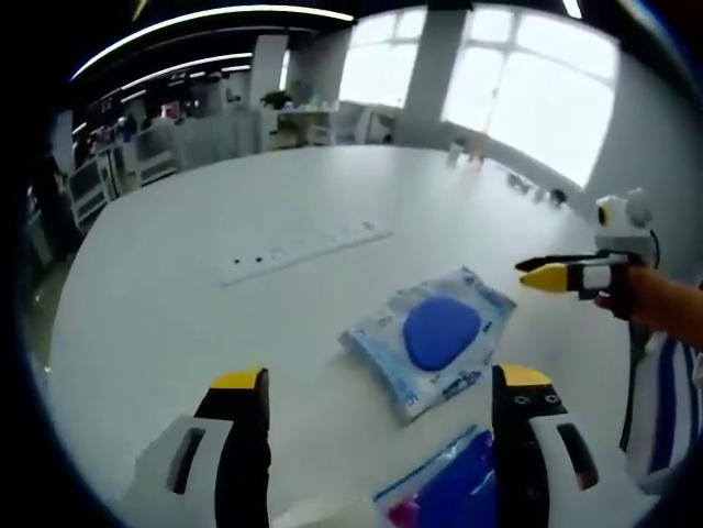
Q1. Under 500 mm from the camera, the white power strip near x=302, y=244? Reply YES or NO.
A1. YES.

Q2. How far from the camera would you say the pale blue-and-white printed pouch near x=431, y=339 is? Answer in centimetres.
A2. 23.9 cm.

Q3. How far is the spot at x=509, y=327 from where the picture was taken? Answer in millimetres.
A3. 286 mm.

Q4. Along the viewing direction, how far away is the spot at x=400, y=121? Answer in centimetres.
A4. 263.6 cm.

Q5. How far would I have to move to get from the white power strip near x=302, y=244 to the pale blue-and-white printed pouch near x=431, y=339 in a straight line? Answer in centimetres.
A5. 22.9 cm.

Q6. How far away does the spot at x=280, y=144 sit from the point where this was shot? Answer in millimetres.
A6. 3497 mm.

